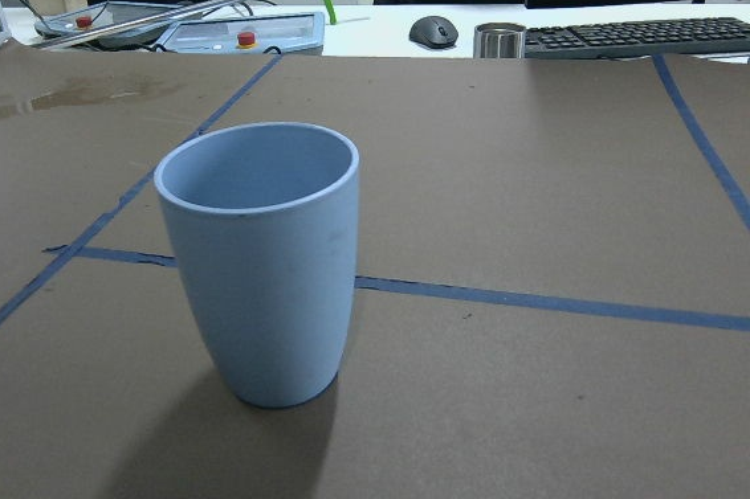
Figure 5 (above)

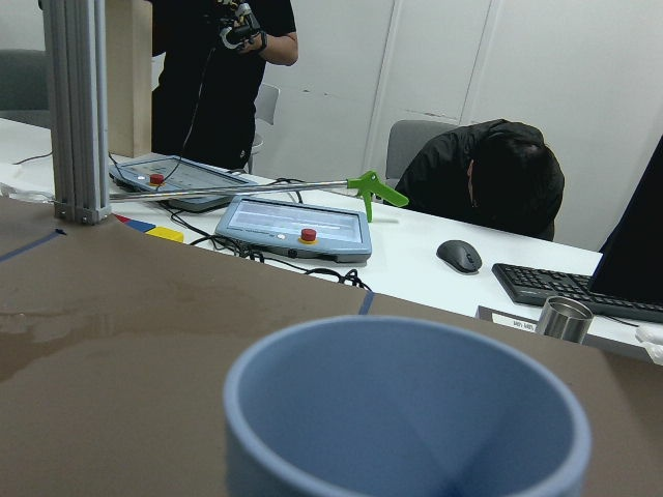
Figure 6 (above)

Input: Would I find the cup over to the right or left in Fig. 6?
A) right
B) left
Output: A
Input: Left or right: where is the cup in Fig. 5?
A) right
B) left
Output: B
